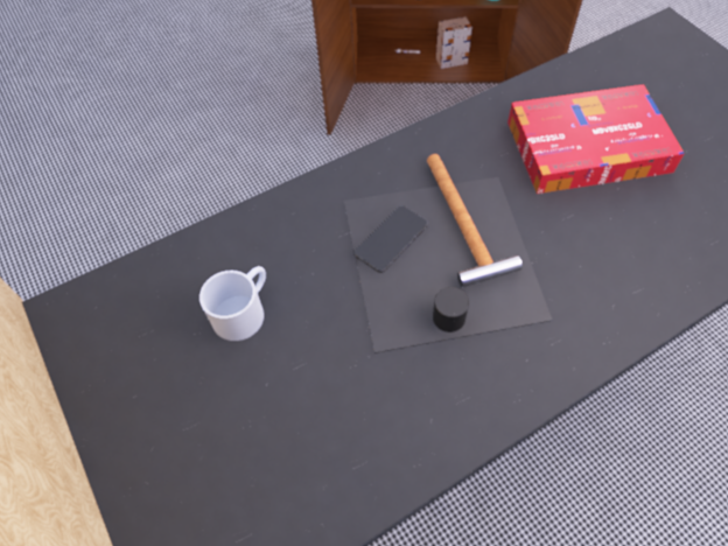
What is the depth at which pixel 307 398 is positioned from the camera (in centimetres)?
99.0

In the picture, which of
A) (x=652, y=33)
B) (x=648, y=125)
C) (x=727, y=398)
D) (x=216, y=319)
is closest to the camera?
(x=216, y=319)

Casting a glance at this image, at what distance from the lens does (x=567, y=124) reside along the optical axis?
1210 millimetres

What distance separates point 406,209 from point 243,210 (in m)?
0.304

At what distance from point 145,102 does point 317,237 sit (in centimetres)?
147.7

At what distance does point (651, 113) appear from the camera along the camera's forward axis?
1.219m

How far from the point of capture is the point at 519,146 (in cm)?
124.2

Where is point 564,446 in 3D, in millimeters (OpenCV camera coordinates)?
(515, 446, 1605)

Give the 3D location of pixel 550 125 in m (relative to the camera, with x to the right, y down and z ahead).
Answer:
(0.360, -0.286, 1.210)

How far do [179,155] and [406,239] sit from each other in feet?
4.298

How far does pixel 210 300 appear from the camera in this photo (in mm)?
1046

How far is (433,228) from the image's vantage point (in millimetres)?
1153

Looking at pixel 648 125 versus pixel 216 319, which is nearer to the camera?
pixel 216 319

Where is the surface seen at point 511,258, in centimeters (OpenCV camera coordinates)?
(25.5, -2.5, 108.1)

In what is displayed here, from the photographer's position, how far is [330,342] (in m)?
1.040

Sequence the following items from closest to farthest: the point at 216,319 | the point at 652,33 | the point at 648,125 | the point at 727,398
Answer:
the point at 216,319
the point at 648,125
the point at 652,33
the point at 727,398

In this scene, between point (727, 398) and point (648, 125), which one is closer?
point (648, 125)

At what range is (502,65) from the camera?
2347 mm

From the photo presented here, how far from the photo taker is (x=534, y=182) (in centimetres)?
119.0

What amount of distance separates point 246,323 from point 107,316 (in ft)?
0.817

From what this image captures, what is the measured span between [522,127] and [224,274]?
24.69 inches

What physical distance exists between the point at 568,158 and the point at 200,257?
0.697 m
